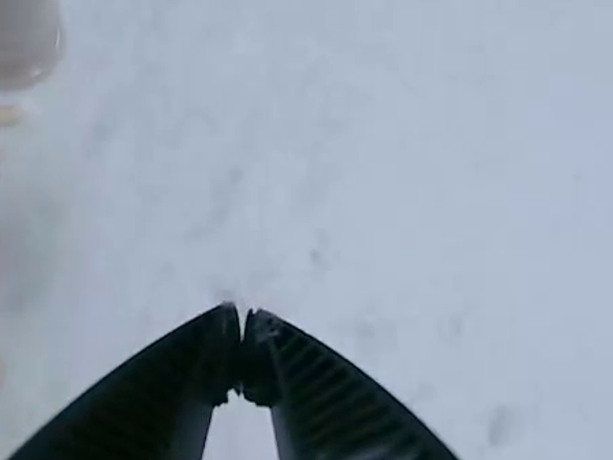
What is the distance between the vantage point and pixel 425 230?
250mm

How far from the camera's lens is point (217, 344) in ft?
0.391

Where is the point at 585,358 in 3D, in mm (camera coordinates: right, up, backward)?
(113, -52, -265)

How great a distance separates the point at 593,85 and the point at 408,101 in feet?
0.309

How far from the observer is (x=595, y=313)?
27.0 centimetres

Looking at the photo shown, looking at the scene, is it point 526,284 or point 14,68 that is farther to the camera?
point 526,284

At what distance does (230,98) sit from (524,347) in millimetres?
152

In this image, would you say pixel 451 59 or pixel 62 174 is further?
pixel 451 59

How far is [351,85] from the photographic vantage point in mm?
250

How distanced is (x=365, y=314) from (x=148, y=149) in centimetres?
10.1

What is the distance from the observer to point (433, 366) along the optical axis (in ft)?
0.794

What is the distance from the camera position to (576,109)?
0.285m

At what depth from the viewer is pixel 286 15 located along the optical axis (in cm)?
24.6

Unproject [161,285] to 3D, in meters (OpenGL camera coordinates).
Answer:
(-0.050, -0.020, -0.213)

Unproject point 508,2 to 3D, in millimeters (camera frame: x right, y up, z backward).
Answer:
(90, 102, -283)

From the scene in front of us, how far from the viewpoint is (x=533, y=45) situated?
0.930ft

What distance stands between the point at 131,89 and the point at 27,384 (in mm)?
107

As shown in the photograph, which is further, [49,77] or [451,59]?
[451,59]

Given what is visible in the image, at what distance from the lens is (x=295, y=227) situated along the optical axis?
0.232 meters

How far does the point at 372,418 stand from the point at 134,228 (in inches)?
5.47
